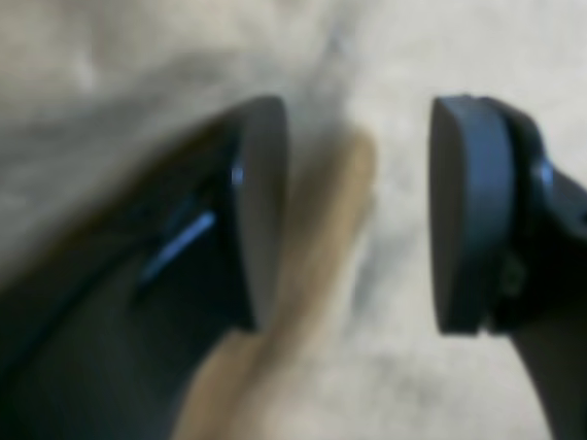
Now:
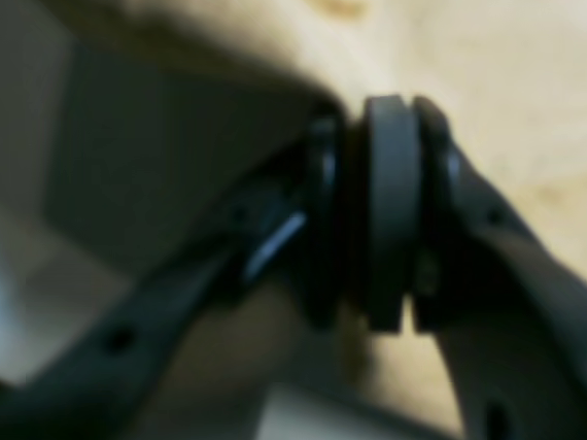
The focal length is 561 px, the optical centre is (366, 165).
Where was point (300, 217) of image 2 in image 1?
on the gripper
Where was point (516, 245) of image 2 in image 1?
on the gripper
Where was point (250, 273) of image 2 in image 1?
on the gripper
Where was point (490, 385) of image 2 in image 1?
on the gripper
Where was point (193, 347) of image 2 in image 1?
on the gripper
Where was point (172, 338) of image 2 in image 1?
on the gripper
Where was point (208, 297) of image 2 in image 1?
on the gripper
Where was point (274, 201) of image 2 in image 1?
on the gripper
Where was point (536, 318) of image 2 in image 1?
on the gripper
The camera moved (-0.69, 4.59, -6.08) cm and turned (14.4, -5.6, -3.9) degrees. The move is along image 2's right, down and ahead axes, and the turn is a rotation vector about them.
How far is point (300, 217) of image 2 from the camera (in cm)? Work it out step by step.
Match in image 1: it moves with the camera, so can't triangulate
Estimated depth: about 9.3 cm
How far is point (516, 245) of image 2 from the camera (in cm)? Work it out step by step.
Match in image 1: it moves with the camera, so can't triangulate
Estimated depth: about 8.0 cm
